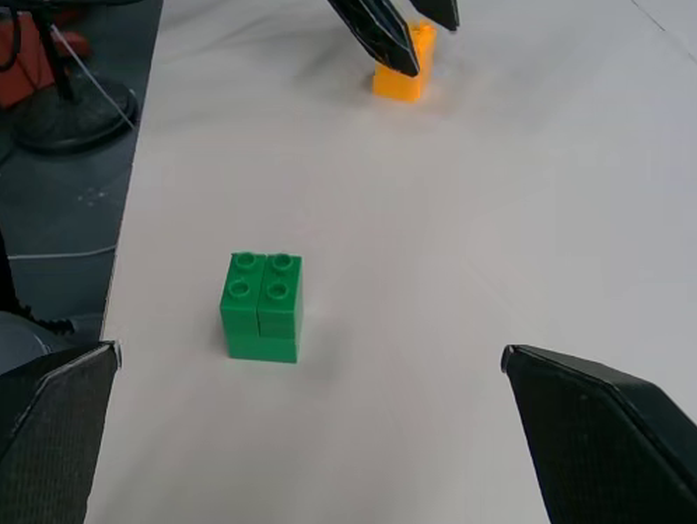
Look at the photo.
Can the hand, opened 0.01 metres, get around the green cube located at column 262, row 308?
No.
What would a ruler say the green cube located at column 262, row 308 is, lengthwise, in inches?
Roughly 1.8 inches at its longest.
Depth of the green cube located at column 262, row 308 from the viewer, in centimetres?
Roughly 20.9 centimetres.
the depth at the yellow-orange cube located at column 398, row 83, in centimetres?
Around 34.1 centimetres.
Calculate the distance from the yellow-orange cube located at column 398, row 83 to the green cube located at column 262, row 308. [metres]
Roughly 0.210 metres.
